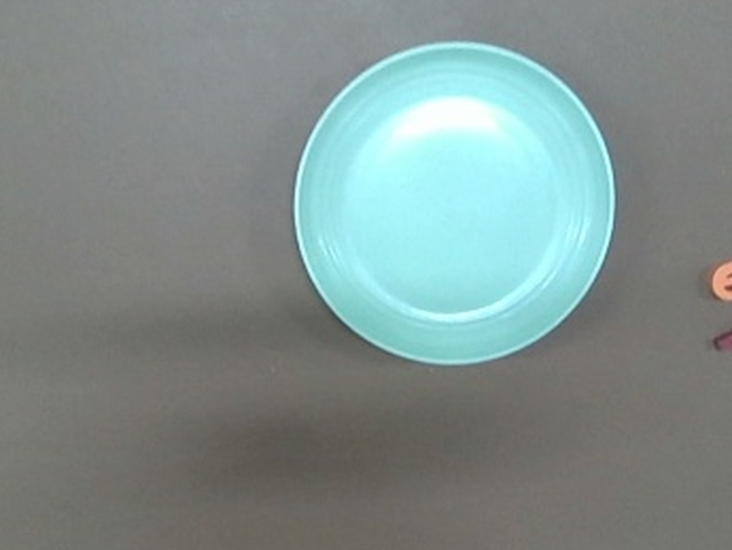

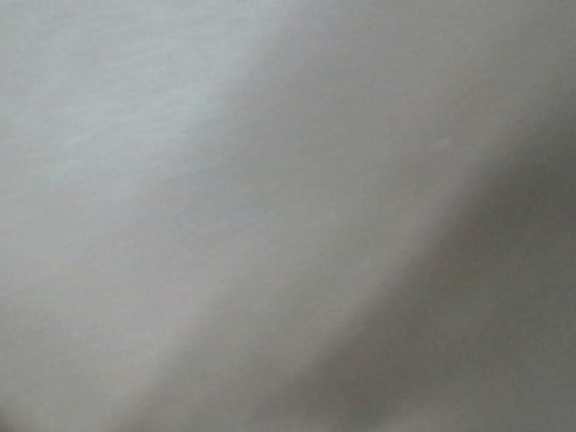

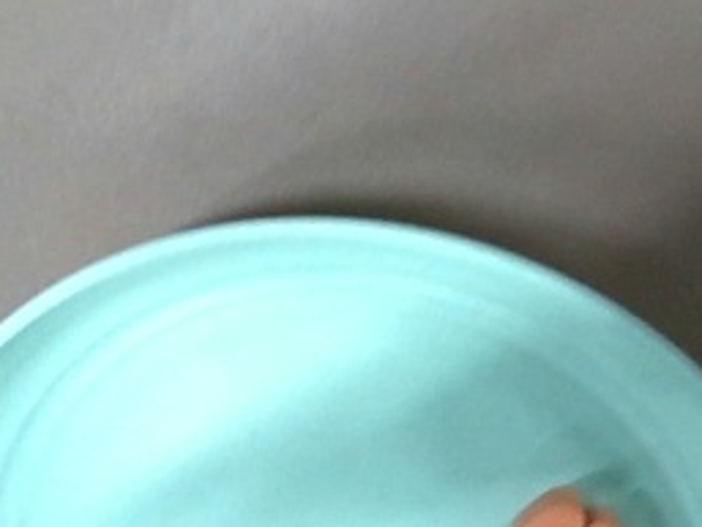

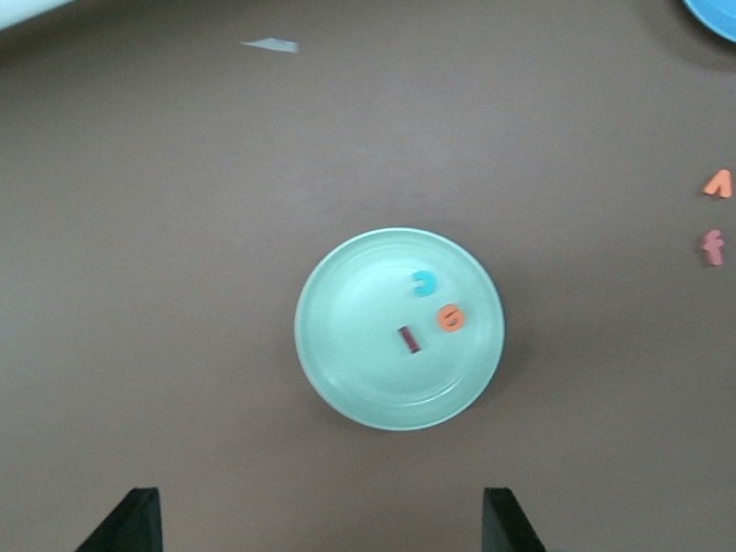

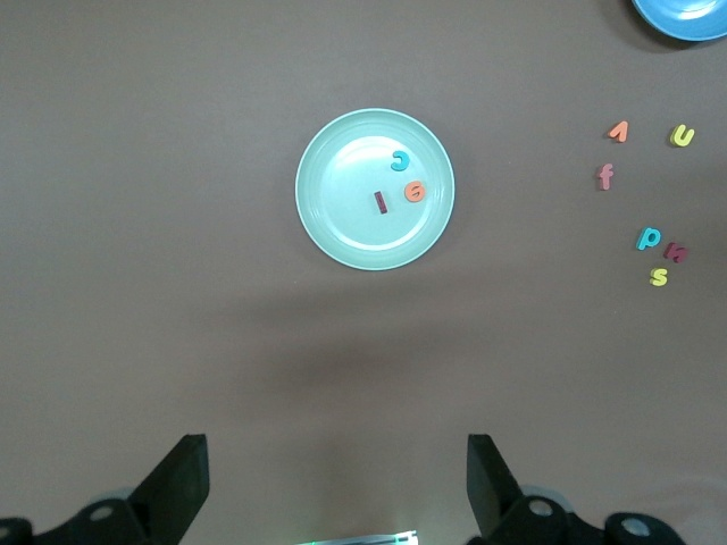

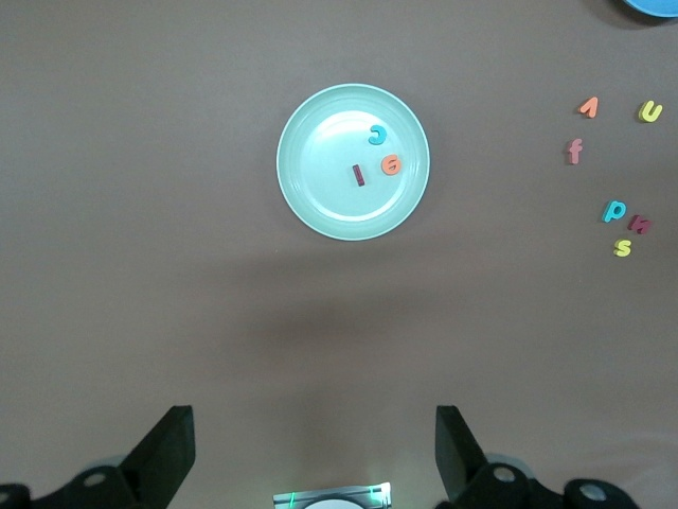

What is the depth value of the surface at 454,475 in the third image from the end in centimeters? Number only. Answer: 55.8
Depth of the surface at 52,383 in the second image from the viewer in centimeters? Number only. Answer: 21.6
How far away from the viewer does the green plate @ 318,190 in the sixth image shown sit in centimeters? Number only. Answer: 55.4
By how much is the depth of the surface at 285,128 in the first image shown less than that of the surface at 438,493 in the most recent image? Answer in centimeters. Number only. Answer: 16.5
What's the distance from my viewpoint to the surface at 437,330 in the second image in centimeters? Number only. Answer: 20.9
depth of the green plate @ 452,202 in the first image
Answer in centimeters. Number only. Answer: 52.8
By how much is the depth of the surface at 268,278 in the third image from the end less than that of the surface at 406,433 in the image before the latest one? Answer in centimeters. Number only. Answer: 9.3
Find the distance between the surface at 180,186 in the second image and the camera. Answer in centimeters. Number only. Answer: 20.5
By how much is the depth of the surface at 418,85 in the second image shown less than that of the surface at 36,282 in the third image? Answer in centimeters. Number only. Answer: 3.1
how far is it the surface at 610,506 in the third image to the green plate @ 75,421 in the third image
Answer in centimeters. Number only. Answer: 11.2
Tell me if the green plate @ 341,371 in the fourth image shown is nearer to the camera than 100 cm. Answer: yes
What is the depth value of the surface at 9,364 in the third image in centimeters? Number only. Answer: 21.1
